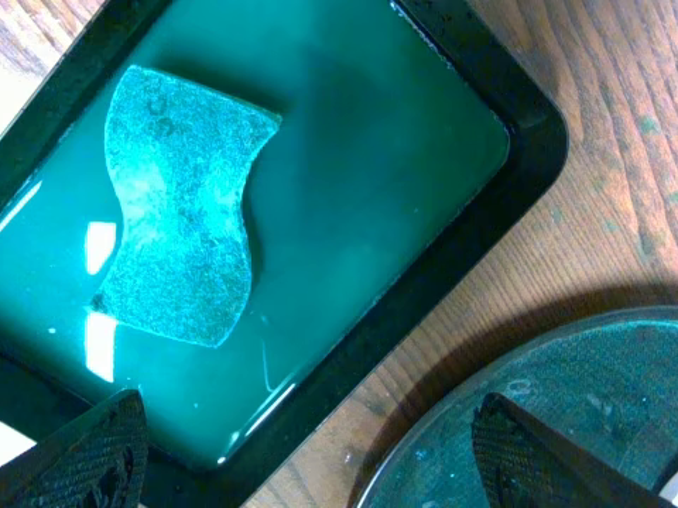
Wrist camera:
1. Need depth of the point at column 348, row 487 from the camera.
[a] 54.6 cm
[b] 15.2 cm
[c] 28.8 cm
[c]
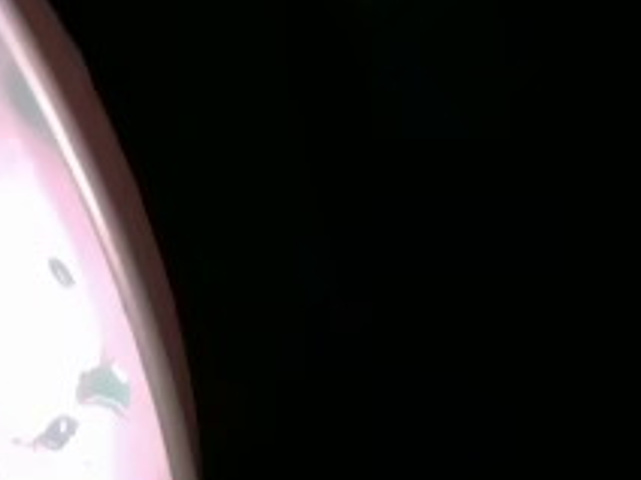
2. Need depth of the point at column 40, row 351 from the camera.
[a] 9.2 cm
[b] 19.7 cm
[a]
